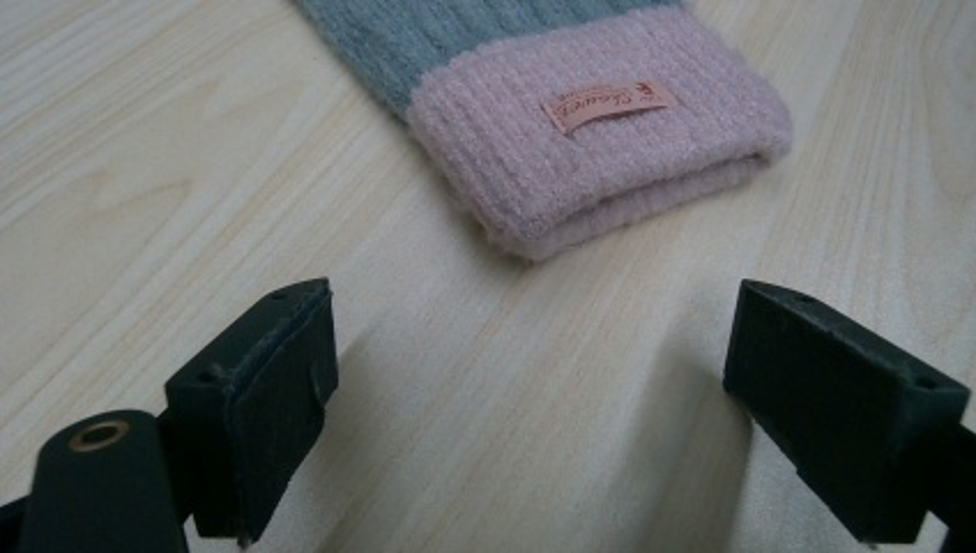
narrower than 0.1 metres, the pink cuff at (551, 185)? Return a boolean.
true
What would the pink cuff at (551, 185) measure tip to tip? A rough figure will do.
about 0.08 metres
